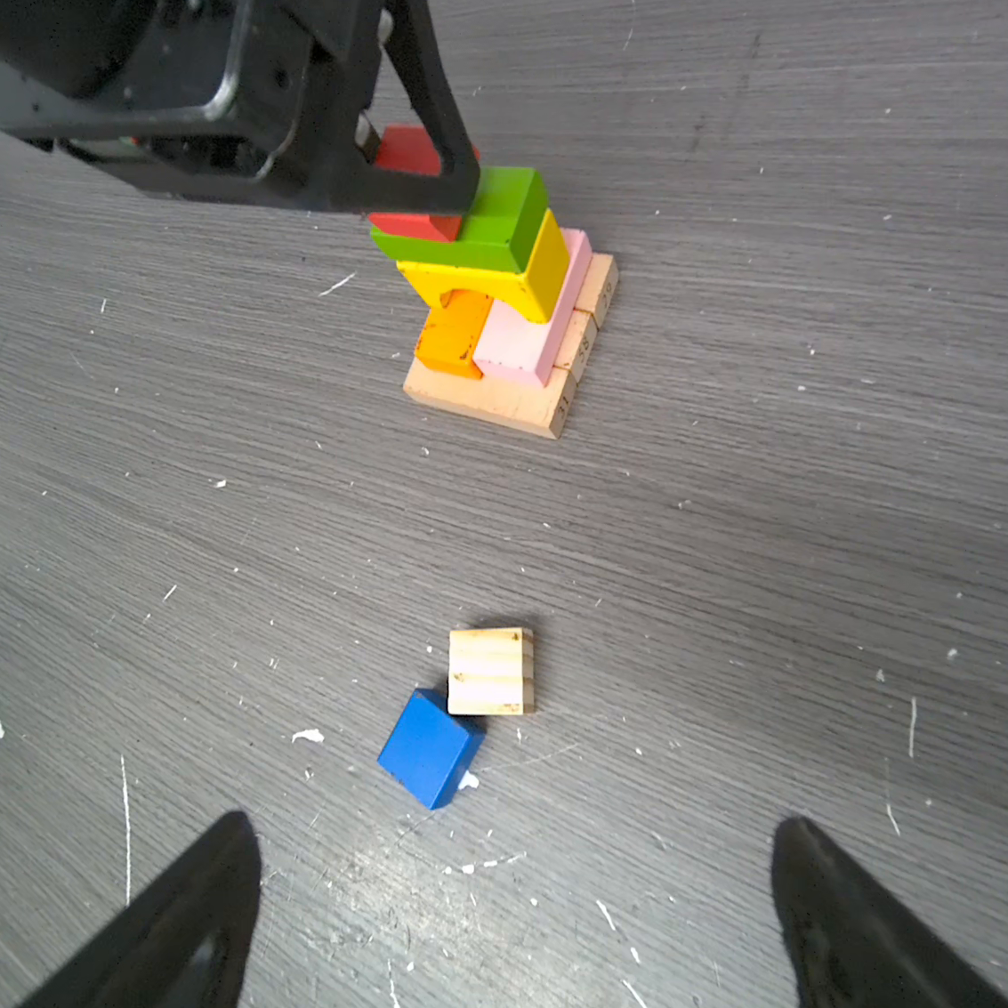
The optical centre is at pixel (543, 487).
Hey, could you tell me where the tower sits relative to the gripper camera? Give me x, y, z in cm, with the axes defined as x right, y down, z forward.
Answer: (-0.6, -6.3, 24.2)
